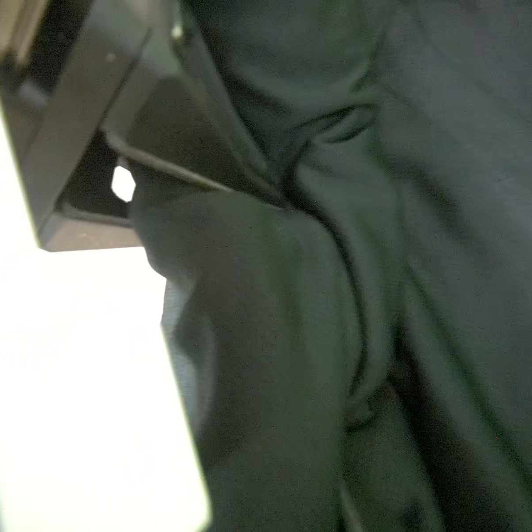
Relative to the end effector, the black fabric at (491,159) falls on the right.
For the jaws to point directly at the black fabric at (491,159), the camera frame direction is up.
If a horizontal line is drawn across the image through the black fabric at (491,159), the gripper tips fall below it.
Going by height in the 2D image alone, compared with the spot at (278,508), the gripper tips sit higher.
